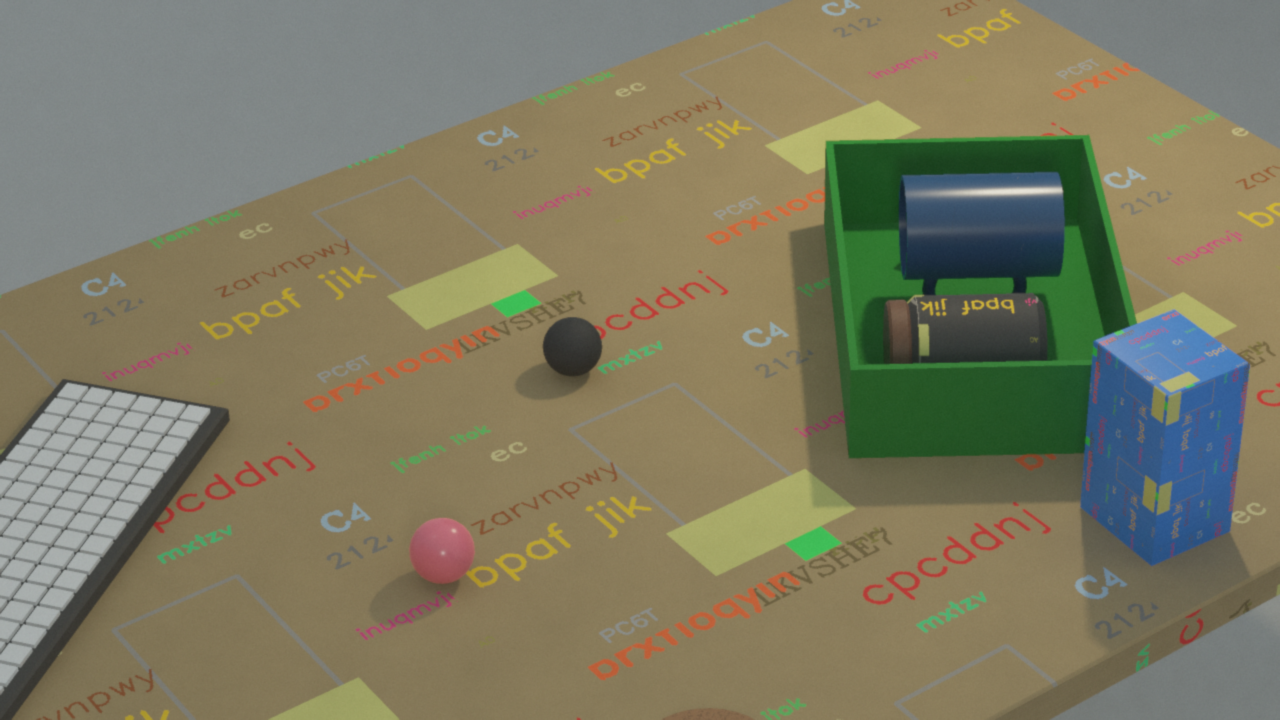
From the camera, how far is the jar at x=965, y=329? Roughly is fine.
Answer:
2.0 metres
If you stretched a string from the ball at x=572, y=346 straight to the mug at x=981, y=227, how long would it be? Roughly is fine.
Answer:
0.3 metres
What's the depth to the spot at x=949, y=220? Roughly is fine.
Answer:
2.1 metres
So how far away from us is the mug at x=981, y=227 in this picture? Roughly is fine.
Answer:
2.1 metres
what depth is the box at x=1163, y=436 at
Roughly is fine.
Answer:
1.8 metres
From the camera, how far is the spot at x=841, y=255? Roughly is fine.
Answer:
2.1 metres
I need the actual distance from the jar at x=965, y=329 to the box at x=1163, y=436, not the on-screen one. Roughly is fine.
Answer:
0.2 metres
